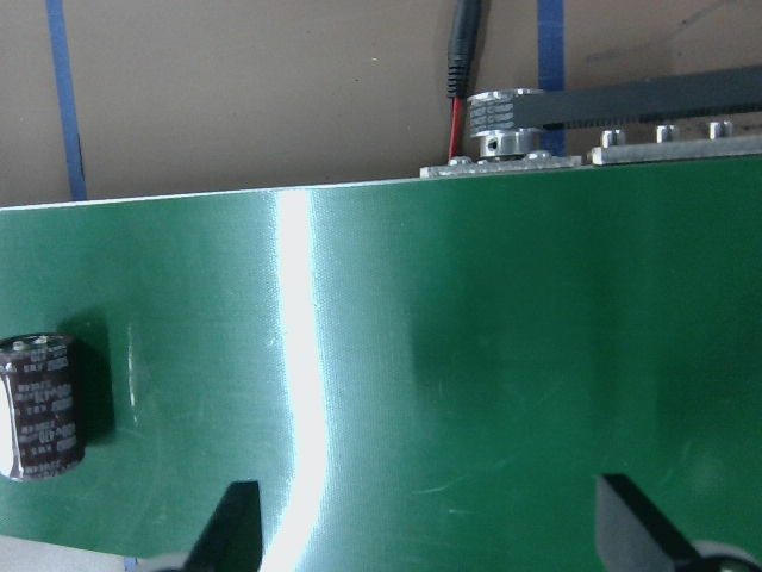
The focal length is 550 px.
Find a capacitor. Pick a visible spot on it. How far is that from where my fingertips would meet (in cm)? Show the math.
Where the fingertips would meet: at (425, 489), depth: about 16.0 cm
Capacitor: at (41, 441), depth: about 21.1 cm
Ahead = object depth - fingertip depth = 21.1 - 16.0 = 5.1 cm
Right of the fingertips: about -14.5 cm
Down from the fingertips: about 0.1 cm
Distance = sqrt(ahead^2 + right^2 + down^2) = sqrt(5.1^2 + (-14.5)^2 + 0.1^2) = 15.4 cm
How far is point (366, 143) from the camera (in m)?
0.248
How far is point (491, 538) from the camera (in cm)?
19.0
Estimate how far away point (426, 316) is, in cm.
18.6
